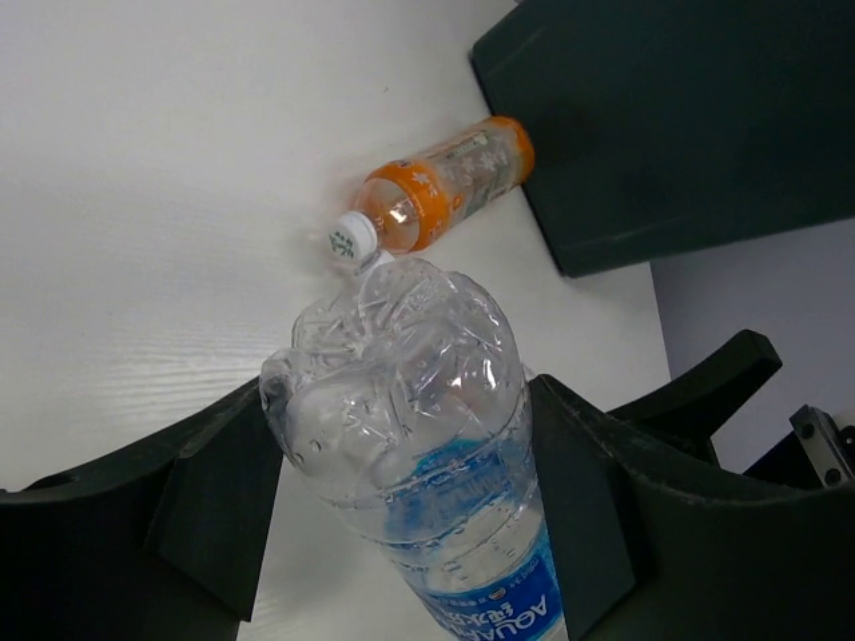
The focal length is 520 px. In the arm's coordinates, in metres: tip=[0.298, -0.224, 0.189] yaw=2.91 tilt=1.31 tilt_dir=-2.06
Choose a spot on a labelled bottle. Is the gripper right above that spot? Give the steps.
Labelled bottle: at (417, 196)
Going straight down, the gripper lands at: (410, 384)
Error right in the picture ≈ 0.099 m
Error up in the picture ≈ 0.154 m
Picture right, in the arm's axes = (cos(yaw), sin(yaw)) = (cos(2.91), sin(2.91)) = (-0.973, 0.230)
Picture up, in the arm's axes = (-sin(yaw), cos(yaw)) = (-0.230, -0.973)
Move = error right × picture right + error up × picture up = 0.099 × (-0.973, 0.230) + 0.154 × (-0.230, -0.973) = (-0.132, -0.127) m
Target = tip + move = (0.298, -0.224) + (-0.132, -0.127) = (0.166, -0.351) m
Length of the move = √((-0.132)² + (-0.127)²) = 0.183 m
Lined up (within 0.02 m)? 0.183 ≥ 0.02, so no
